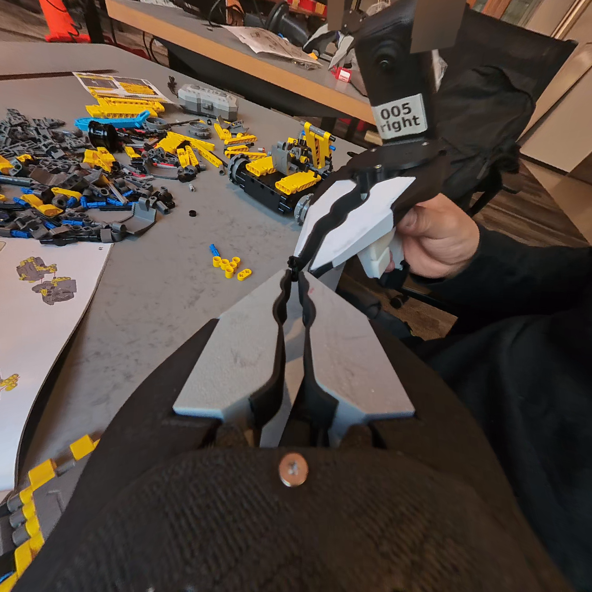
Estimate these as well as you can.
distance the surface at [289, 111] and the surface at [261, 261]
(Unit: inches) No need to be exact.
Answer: The distance is about 23 in.
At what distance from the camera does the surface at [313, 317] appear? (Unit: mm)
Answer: About 98 mm.
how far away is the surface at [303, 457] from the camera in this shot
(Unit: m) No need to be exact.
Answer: 0.05 m or so.
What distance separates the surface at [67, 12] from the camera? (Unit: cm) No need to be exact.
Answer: Approximately 217 cm.
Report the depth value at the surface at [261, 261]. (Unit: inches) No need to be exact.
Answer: About 10 in from the camera.
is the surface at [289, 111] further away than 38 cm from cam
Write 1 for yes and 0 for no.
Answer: 1
